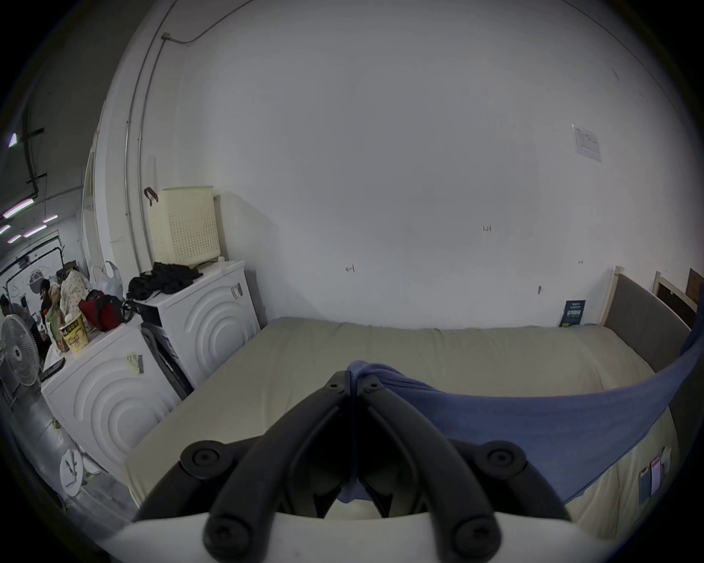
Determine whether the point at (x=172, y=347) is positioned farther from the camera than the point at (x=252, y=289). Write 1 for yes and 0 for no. 0
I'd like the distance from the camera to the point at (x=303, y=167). 913 millimeters.
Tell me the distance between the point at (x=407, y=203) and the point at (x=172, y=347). 1183 millimeters.
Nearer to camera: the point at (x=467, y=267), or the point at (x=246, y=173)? The point at (x=467, y=267).
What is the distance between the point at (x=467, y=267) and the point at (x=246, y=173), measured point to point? 1277 millimeters.
